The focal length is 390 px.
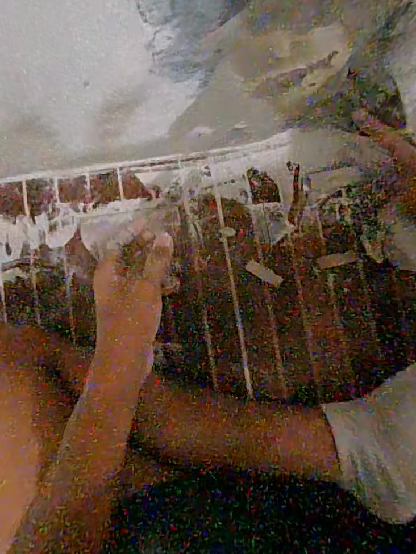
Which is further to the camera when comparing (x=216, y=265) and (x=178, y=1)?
(x=216, y=265)

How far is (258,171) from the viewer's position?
0.482m

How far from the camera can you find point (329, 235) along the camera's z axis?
0.477 metres

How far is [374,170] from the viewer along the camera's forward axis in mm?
478

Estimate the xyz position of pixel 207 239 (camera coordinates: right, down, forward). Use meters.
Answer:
(0.000, -0.045, 0.471)

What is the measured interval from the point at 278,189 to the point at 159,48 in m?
0.233

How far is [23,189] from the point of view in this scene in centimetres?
47.4

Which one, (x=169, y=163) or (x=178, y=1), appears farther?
(x=169, y=163)

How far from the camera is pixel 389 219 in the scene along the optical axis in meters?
0.470

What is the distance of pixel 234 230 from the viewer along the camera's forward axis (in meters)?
0.475

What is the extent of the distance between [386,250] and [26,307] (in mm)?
432

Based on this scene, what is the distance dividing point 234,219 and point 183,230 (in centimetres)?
6.5

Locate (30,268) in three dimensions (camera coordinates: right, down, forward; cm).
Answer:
(-21.2, -1.0, 46.5)

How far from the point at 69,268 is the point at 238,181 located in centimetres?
23.1

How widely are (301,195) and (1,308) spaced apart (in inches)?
15.16

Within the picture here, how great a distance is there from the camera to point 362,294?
0.460 m

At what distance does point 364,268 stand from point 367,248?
0.025 meters

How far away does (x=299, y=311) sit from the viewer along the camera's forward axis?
0.461 meters

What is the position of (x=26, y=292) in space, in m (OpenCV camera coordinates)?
(-0.214, 0.018, 0.459)

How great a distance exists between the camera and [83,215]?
474mm

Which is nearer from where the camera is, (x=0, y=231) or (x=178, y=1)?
(x=178, y=1)
